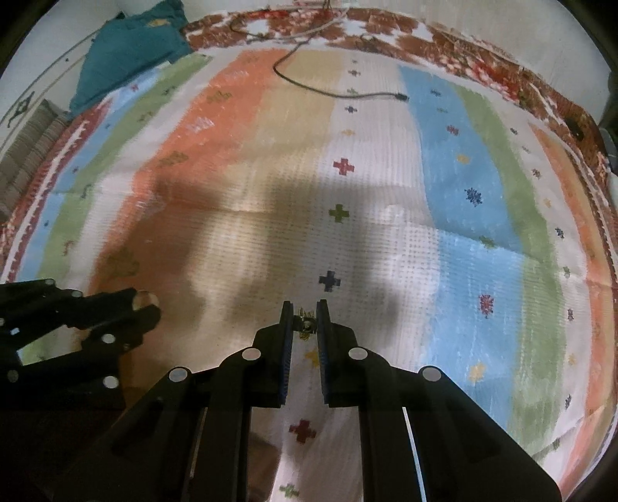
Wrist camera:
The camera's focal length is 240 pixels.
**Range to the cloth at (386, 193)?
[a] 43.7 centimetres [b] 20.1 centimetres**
b

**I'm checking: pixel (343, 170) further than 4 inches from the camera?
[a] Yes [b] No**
a

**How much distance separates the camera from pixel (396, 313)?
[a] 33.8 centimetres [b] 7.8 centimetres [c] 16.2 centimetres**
c

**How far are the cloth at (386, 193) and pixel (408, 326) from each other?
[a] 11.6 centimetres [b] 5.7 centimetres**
a

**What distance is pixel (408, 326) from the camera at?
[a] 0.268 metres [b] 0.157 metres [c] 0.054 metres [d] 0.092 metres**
b

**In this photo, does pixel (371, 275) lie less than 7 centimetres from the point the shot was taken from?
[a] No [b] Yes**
a

